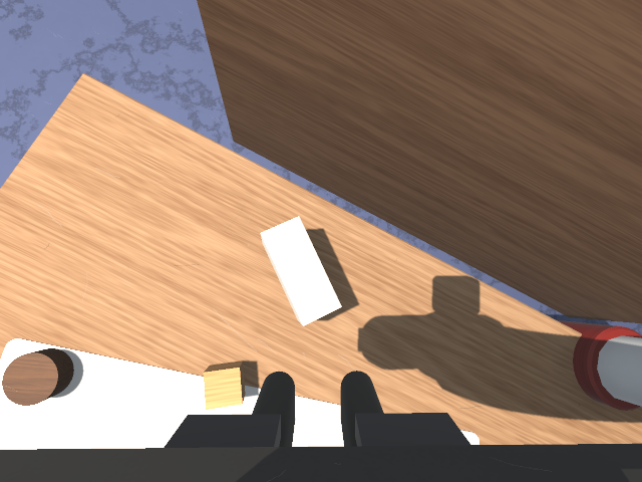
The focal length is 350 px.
Using depth, how far is the cube at (224, 385) from the cylinder at (37, 377) (cm)? Roughly is fine. Say it as you would aloud. -> Sixteen centimetres
I'd like the distance from the camera to the cube at (224, 385). Give it in cm. Roughly is fine. Say it as you would aloud. -> Thirty-two centimetres
Along the viewing direction, how far away is the cylinder at (37, 377) (cm)? Roughly is fine. Say it as you would aloud. -> Thirty-one centimetres
camera distance: the box at (300, 271) less than the spot at (546, 85)? Answer yes or no. -> Yes
How far back from the lens is the spot at (573, 203) (cm)? Roughly is fine. Say it as you would aloud. -> Fifty-six centimetres
distance camera the spot at (134, 18)
Give it in cm. Roughly is fine. Say it as you would aloud. -> One hundred three centimetres
